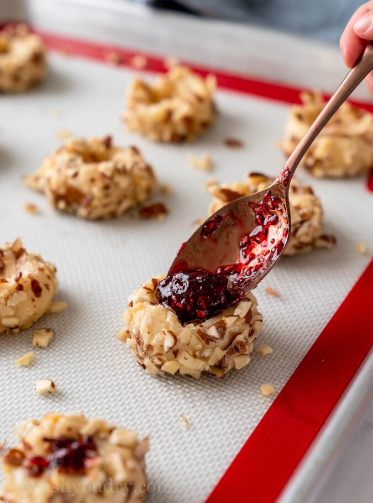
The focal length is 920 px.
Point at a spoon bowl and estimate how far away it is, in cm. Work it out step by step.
Position in the image: (241, 238)
Endpoints: (168, 273), (288, 200)
Span in pixels = √((288 - 168)² + (273 - 200)²) = 140 px
Physical span ≈ 4.4 cm
Depth = focal length · physical span / span in pixels = 920 · 4.4 / 140 = 28.9 cm
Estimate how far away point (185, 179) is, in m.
0.364
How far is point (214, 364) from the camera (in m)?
0.270
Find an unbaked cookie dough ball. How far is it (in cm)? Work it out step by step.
Position in the image: (190, 337)
Endpoints: (119, 331), (252, 342)
Span in pixels = √((252 - 119)² + (342 - 331)²) = 133 px
Physical span ≈ 3.9 cm
Depth = focal length · physical span / span in pixels = 920 · 3.9 / 133 = 27.0 cm
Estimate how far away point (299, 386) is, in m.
0.270
